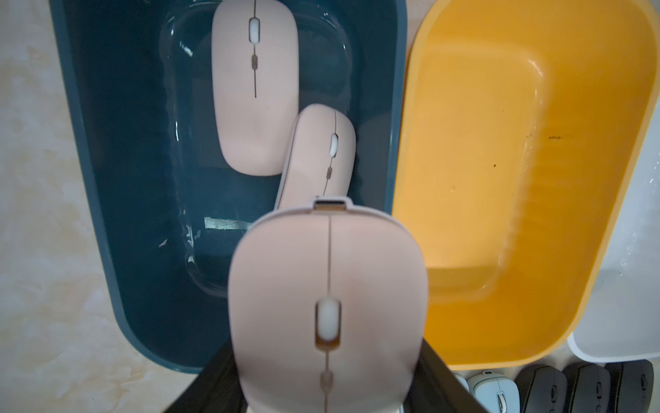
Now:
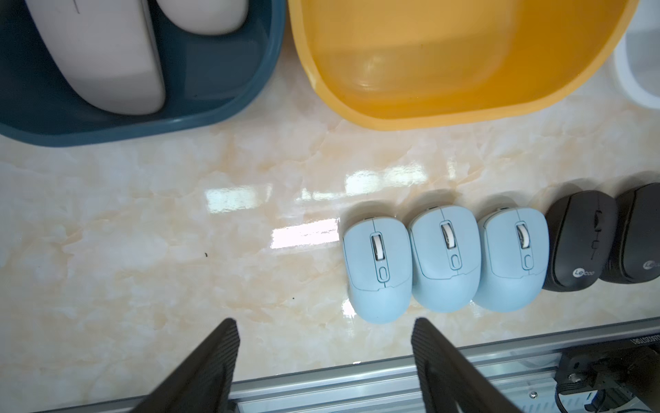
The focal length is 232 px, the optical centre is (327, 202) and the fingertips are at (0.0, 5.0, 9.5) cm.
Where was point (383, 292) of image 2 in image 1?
out of view
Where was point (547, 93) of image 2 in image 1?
[528, 356]
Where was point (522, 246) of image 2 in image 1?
[501, 412]
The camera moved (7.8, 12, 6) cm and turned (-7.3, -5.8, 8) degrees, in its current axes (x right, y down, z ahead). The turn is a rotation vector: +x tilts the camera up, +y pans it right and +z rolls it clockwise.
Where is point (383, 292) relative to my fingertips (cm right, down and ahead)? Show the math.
Same point in image 1: out of view, so can't triangulate
Estimated depth ≈ 19.8 cm
Right of the camera ≈ 4.8 cm
Down from the camera ≈ 7.2 cm
From the fingertips = (right, down, depth) - fingertips = (4.8, 7.2, 19.8) - (0.0, 5.0, 9.5) = (4.8, 2.2, 10.3) cm
Between the fingers? no
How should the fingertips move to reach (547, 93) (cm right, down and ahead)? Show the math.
Same point in image 1: (528, 356)
Lens distortion: small, but non-square pixels can throw off triangulation
Estimated depth ≈ 12.0 cm
Right of the camera ≈ 11.5 cm
Down from the camera ≈ -5.3 cm
From the fingertips = (right, down, depth) - fingertips = (11.5, -5.3, 12.0) - (0.0, 5.0, 9.5) = (11.5, -10.3, 2.5) cm
Between the fingers? no
